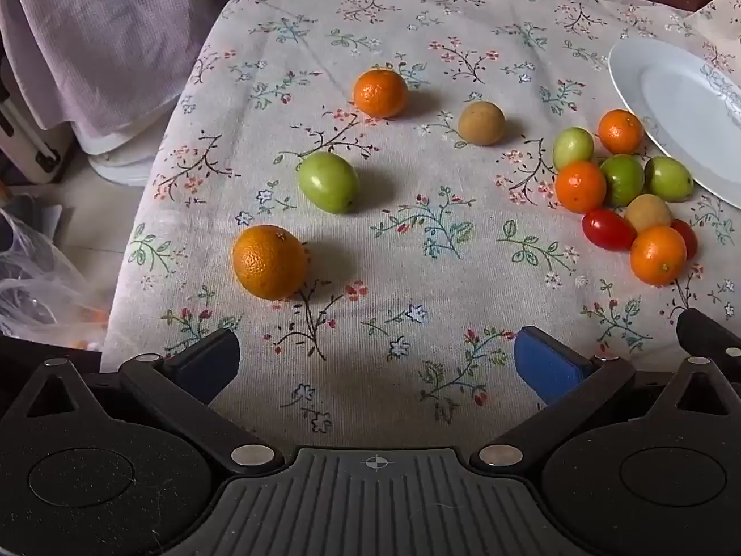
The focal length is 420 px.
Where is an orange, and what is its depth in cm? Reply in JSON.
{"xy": [268, 258], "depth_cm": 17.5}
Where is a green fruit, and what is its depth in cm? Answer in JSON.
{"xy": [327, 179], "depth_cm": 20.8}
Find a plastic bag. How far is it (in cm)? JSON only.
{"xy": [35, 294], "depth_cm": 35.1}
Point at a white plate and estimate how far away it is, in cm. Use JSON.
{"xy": [696, 115], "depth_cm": 28.0}
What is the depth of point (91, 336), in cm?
42.7
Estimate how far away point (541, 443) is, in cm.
6.4
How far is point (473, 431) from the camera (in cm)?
16.2
